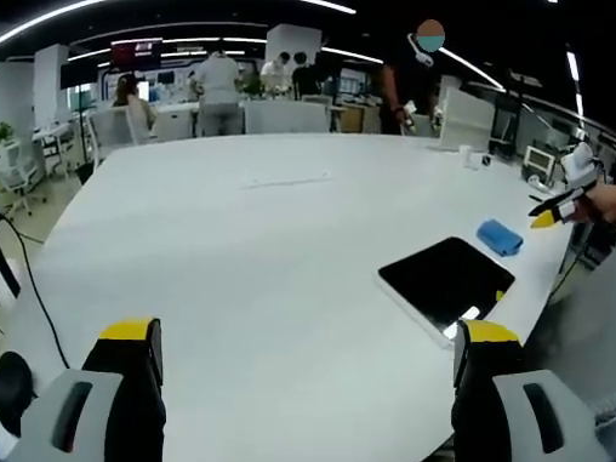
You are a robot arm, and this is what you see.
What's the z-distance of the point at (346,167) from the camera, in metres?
0.825 metres

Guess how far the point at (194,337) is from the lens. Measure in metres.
0.246 metres

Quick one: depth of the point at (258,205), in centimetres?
53.6 centimetres

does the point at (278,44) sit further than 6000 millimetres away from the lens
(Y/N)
N

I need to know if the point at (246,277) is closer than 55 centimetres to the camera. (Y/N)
Y

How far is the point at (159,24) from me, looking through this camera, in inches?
116.5 inches

